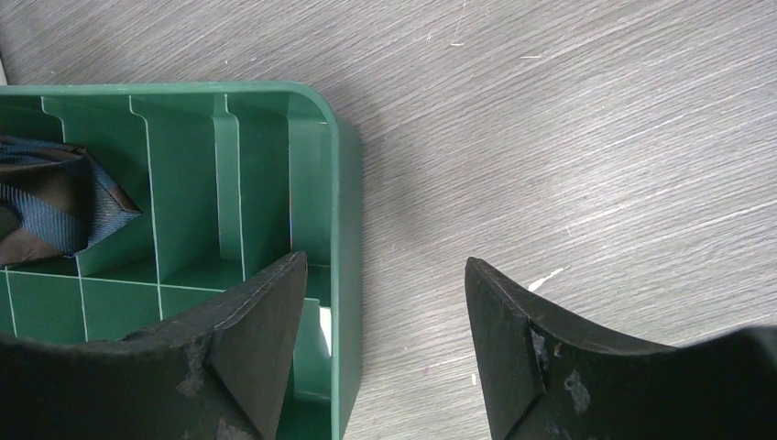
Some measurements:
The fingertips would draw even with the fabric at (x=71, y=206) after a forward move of 6.9 cm.
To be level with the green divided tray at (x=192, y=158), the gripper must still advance 12.5 cm.
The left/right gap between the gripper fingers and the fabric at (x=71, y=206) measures 18.3 cm to the left.
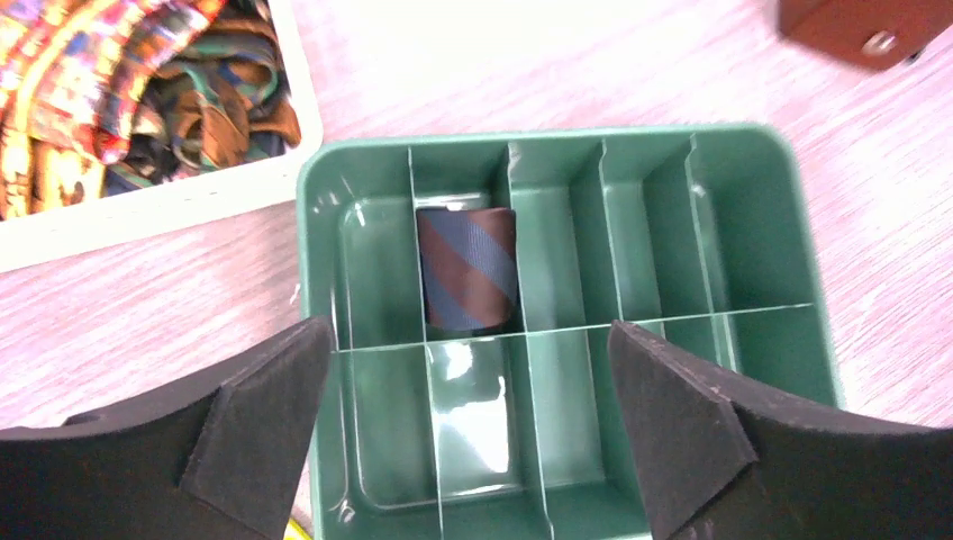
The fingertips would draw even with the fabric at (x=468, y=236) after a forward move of 9.9 cm.
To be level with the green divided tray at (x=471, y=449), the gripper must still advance 4.0 cm.
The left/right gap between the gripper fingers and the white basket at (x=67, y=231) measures 23.7 cm to the left.
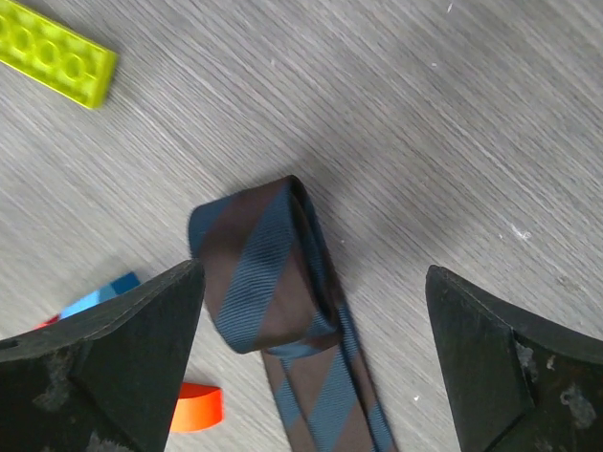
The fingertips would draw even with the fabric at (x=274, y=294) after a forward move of 0.7 cm.
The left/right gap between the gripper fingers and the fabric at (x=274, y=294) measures 1.7 cm to the left.
